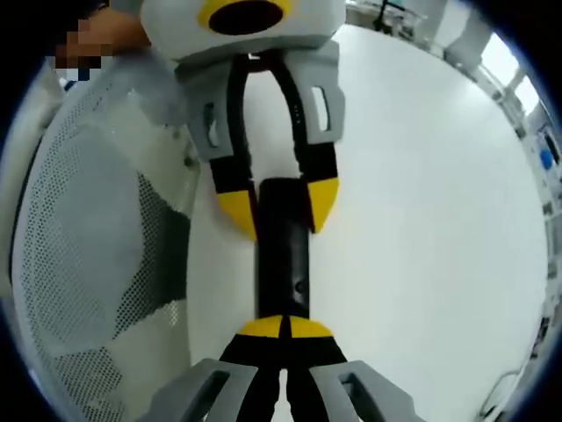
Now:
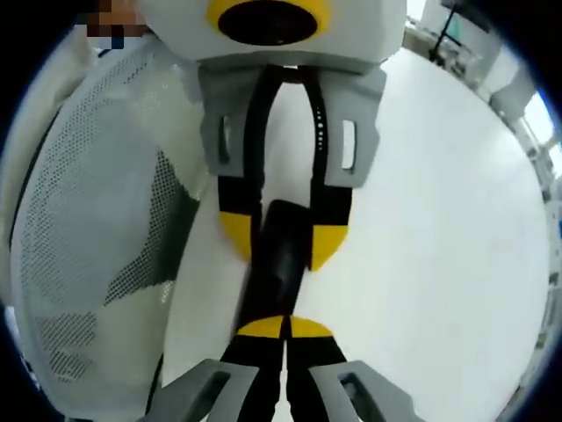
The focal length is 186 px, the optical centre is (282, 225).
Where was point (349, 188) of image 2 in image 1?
[331, 142]
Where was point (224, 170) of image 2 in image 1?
[215, 153]
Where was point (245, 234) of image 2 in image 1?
[245, 209]
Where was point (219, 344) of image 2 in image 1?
hidden
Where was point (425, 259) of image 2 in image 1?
[417, 203]
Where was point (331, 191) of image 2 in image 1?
[315, 150]
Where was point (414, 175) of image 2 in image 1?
[386, 132]
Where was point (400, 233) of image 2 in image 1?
[387, 184]
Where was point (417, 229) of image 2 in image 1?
[402, 178]
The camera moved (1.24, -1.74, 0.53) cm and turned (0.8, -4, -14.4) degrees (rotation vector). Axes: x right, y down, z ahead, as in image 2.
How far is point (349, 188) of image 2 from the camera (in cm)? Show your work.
Match in image 1: (331, 142)
Lens distortion: too large to triangulate
Estimated depth: about 9.2 cm
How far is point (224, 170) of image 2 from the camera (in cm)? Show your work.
Match in image 1: (215, 153)
Lens distortion: too large to triangulate
Estimated depth: about 9.7 cm
